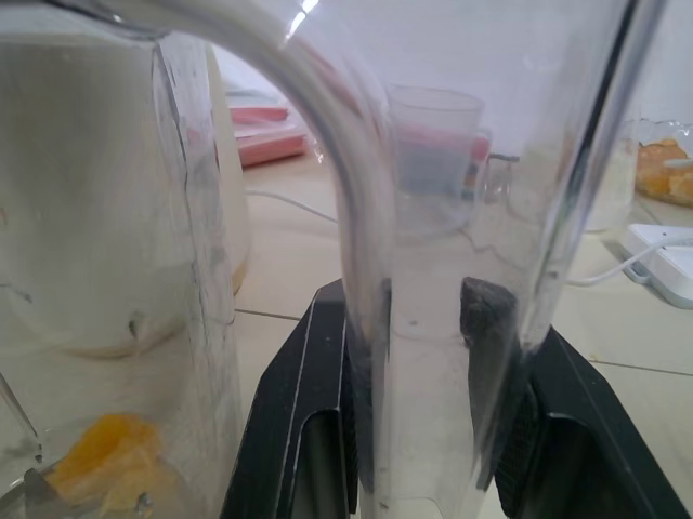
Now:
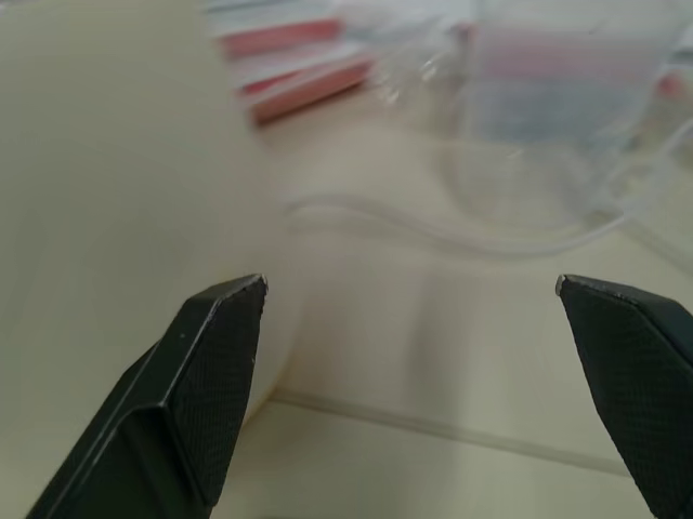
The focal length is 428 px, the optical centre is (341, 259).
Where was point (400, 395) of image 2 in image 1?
[305, 299]
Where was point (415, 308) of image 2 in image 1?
[320, 261]
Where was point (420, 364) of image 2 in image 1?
[320, 286]
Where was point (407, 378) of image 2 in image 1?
[311, 292]
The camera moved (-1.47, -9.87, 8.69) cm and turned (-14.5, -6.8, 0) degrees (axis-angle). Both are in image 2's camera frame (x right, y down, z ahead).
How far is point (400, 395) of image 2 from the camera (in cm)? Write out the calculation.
Same point in image 1: (305, 299)
Lens distortion: small
Corrected for the turn = (305, 299) rotated by (14.5, 6.8, 0) degrees = (356, 190)
Disparity in y = 190 − 395 = -205 px
Pixels from centre = 190 − 259 = -69 px
Depth = (focal length × move down − pixels from centre × move ahead) / disparity = (428 × (-9.87) − (-69) × 8.69) / (-205) = (-4224.36 − (-599.61)) / (-205) = -3624.75 / (-205) = 17.7 cm
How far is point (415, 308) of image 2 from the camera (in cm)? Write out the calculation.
Same point in image 1: (320, 261)
Lens distortion: small
Corrected for the turn = (320, 261) rotated by (14.5, 6.8, 0) degrees = (371, 150)
Disparity in y = 150 − 308 = -158 px
Pixels from centre = 150 − 259 = -109 px
Depth = (focal length × move down − pixels from centre × move ahead) / disparity = (428 × (-9.87) − (-109) × 8.69) / (-158) = (-4224.36 − (-947.21)) / (-158) = -3277.15 / (-158) = 20.7 cm
